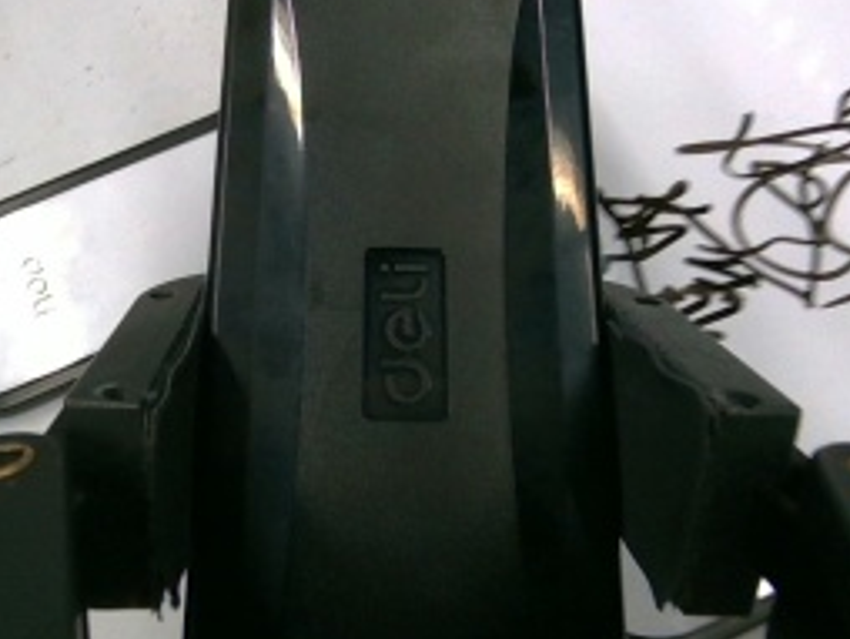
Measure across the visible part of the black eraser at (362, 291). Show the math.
Physical size ≈ 4.1 cm
Edges: (209, 291), (590, 291)
Size in pixels = 590 − 209 = 381 px
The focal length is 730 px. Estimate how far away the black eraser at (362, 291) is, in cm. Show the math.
Distance = focal length × physical size / size in pixels = 730 × 4.1 / 381 = 7.9 cm
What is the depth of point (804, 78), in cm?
14.7
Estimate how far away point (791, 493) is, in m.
0.061
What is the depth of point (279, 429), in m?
0.074
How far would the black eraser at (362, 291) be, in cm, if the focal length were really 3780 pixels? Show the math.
Distance = focal length × physical size / size in pixels = 3780 × 4.1 / 381 = 40.7 cm
